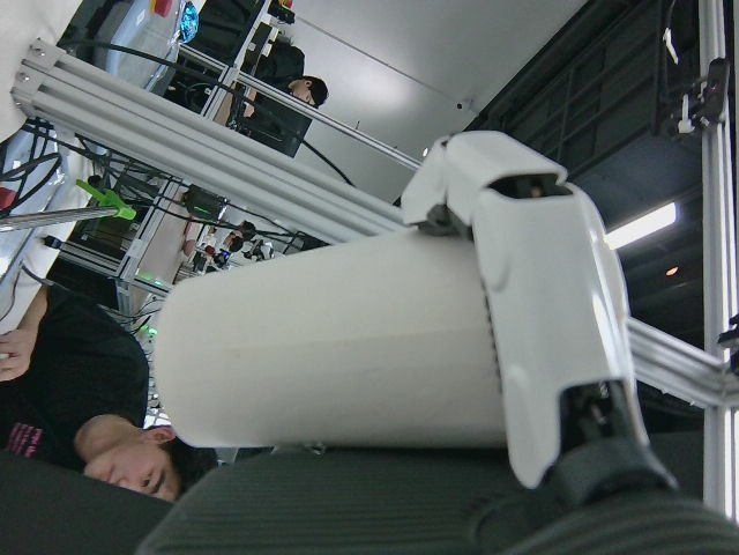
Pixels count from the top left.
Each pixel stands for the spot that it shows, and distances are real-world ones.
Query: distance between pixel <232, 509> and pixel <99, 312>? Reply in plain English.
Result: Estimated: 136.1 centimetres.
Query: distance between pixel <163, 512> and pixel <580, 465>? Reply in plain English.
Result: Estimated: 59.5 centimetres.
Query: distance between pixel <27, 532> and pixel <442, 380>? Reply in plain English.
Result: Estimated: 60.4 centimetres.
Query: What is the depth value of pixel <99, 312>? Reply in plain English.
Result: 129.0 centimetres from the camera.
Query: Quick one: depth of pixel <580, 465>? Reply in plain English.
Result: Around 7.5 centimetres.
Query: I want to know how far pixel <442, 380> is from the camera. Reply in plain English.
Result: The depth is 10.3 centimetres.
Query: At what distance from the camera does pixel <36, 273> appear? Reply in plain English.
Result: Around 102.4 centimetres.
